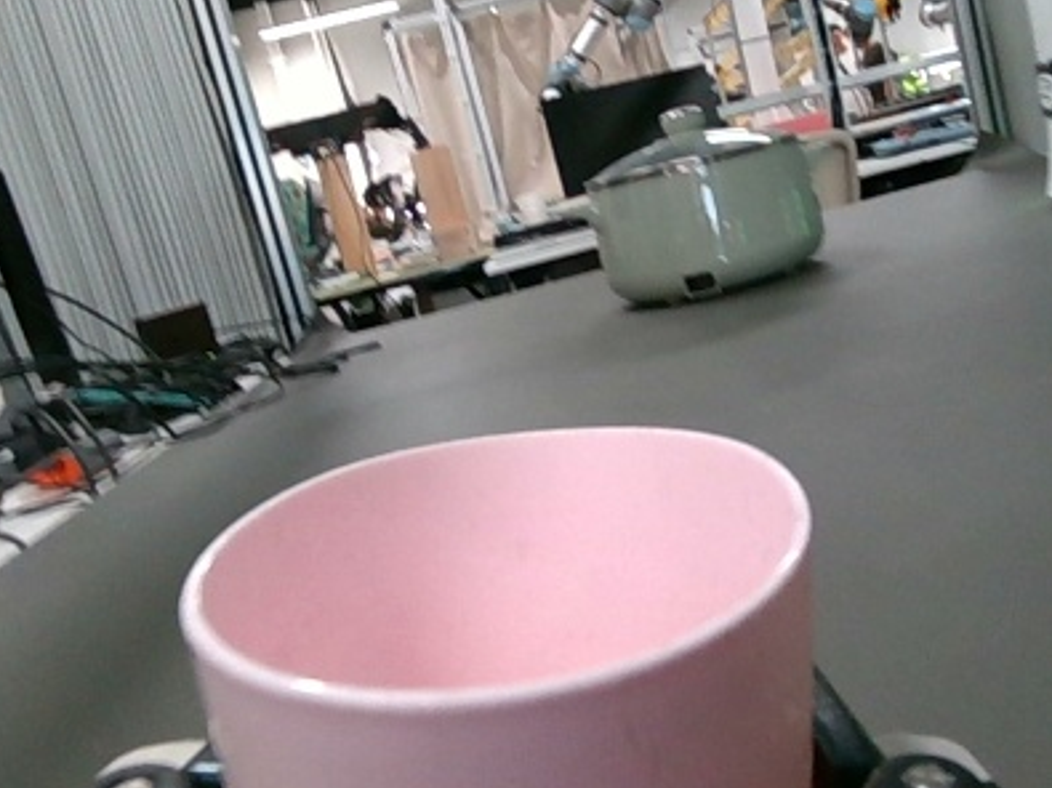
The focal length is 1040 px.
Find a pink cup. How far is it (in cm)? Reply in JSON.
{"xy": [427, 704], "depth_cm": 8.3}
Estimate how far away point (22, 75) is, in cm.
265.5
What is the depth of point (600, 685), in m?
0.084
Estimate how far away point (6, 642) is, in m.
0.510
